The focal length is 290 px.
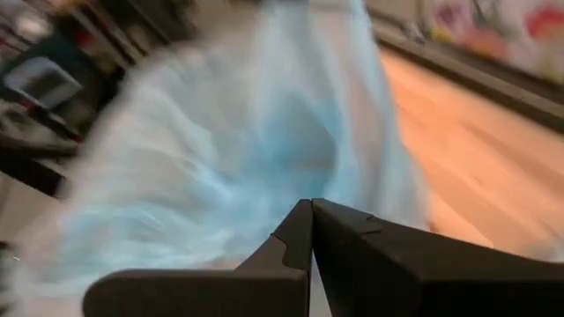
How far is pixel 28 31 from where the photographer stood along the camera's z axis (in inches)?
72.58

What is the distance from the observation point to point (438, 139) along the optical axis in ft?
1.530

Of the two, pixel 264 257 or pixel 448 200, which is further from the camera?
pixel 448 200

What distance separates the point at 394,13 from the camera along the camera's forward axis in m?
2.129

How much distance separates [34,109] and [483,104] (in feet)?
8.896

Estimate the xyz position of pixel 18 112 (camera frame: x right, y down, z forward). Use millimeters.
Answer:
(-1908, -346, 2037)

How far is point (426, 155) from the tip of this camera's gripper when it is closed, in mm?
413

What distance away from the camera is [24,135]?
7.904 ft

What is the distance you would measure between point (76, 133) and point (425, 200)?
2.731 metres

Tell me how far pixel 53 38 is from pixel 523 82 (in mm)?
2708

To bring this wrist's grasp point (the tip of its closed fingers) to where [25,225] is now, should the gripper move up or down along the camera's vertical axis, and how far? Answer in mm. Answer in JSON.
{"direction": "down", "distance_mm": 508}

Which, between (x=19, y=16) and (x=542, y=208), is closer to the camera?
(x=542, y=208)

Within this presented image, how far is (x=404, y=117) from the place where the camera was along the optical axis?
519 mm

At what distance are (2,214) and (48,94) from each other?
1347 mm

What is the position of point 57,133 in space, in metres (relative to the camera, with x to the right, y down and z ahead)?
(-1.800, -0.214, 2.251)

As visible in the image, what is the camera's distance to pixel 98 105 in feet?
7.543

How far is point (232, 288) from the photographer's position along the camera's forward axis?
0.036 meters

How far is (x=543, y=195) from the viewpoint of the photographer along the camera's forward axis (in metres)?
0.366

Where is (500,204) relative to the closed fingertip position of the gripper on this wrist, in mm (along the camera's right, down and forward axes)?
(279, 41, 267)

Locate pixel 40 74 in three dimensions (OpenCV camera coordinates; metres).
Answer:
(-1.640, -0.581, 1.908)

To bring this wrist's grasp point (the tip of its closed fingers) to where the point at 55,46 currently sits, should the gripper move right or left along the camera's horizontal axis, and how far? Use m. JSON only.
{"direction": "left", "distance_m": 1.548}

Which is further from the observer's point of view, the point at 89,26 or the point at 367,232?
the point at 89,26

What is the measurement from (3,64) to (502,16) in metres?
2.783

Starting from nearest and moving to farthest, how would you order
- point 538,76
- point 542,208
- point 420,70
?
point 542,208, point 420,70, point 538,76

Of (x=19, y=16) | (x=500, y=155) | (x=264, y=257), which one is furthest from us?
(x=19, y=16)

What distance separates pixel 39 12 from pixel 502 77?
9.119 ft

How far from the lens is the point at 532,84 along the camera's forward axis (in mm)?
1228
